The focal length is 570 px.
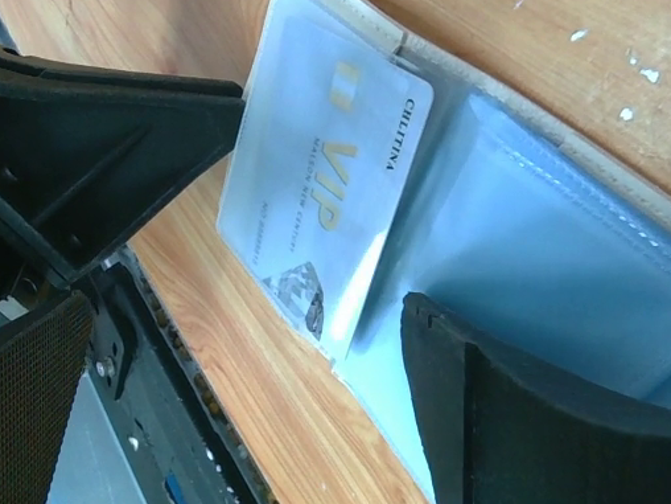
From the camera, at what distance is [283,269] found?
0.183 meters

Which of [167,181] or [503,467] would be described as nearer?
[503,467]

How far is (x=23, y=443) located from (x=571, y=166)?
12.0 centimetres

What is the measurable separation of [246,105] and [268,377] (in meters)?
0.109

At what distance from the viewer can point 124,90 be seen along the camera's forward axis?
0.170 metres

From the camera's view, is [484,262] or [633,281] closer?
[633,281]

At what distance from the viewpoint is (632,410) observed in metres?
0.078

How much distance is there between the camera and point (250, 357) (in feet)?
0.779

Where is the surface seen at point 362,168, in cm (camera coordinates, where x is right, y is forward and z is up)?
(0.6, 14.6, 2.1)

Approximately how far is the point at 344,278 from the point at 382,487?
0.076m

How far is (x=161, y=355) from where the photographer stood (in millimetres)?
317

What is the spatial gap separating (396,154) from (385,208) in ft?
0.047

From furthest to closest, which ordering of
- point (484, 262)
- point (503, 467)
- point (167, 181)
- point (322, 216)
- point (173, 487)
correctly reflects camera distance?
1. point (173, 487)
2. point (167, 181)
3. point (322, 216)
4. point (484, 262)
5. point (503, 467)

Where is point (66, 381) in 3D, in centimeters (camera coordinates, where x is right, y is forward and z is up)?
(-6.2, 12.5, -3.0)

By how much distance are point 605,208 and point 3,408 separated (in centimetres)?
11.7

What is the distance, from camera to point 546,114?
123 mm

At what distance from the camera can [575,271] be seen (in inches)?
4.77

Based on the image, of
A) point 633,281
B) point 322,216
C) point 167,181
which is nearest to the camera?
point 633,281

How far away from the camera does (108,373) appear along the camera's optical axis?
352 mm

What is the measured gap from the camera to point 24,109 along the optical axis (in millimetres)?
159

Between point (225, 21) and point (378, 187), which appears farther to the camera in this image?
point (225, 21)

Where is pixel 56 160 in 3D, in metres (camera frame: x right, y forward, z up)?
(-0.088, 0.169, 0.029)

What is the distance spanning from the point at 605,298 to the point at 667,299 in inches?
0.41
